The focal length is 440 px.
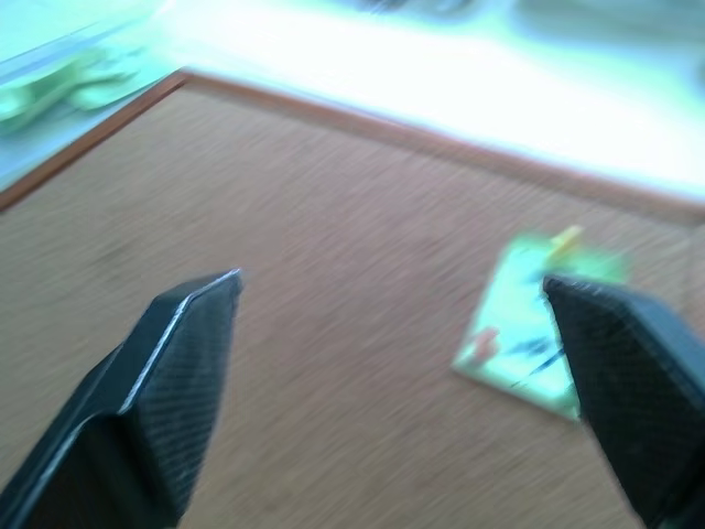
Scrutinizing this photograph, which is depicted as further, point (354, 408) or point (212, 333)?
point (354, 408)

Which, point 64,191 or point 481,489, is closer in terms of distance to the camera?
point 481,489

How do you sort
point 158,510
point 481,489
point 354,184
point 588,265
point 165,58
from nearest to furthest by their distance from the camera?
point 158,510
point 481,489
point 588,265
point 354,184
point 165,58

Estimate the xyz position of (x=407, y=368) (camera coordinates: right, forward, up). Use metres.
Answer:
(0.025, 0.178, -0.043)

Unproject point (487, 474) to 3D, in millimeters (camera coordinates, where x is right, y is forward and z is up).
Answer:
(48, 148, -72)

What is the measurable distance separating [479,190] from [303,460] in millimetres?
166

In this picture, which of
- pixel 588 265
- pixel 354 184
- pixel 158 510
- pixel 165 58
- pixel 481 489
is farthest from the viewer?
pixel 165 58

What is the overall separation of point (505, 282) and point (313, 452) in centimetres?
11.2

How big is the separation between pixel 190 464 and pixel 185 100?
321 mm

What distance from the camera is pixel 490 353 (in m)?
0.177

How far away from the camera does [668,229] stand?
0.209m

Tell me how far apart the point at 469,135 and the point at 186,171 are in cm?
18.1

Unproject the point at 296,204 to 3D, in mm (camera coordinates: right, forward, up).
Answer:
(-29, 249, 34)

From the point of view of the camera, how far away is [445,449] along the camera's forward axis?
0.507 feet

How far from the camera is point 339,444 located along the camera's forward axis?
6.28 inches

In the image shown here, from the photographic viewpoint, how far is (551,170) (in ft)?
0.801

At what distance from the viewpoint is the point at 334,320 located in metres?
0.197

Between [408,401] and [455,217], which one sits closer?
[408,401]

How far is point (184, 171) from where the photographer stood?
279 mm

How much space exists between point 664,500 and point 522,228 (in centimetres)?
17.1

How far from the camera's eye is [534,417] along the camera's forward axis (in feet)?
0.518

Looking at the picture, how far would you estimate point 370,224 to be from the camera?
23.4 centimetres

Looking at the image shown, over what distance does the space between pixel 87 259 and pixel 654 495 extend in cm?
25.8
